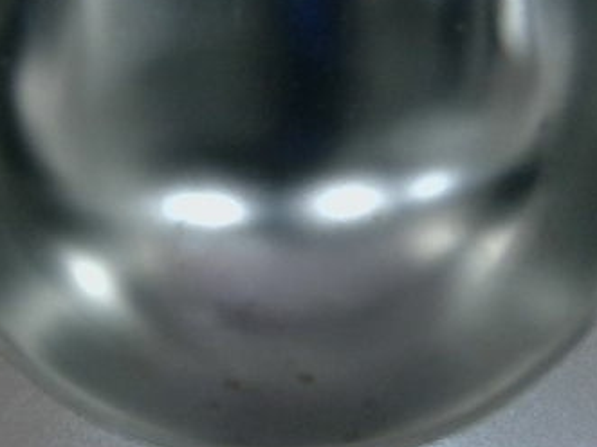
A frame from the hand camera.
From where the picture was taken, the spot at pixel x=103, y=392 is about 4 inches away.
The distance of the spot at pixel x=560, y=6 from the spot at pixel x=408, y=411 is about 2 inches.
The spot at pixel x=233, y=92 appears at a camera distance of 4 inches.
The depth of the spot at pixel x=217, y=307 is 4 inches.
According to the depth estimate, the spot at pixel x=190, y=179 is 4 inches from the camera.
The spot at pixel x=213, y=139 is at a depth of 4 inches.
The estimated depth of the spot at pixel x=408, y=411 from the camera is 4 inches.
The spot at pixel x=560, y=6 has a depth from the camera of 4 inches.
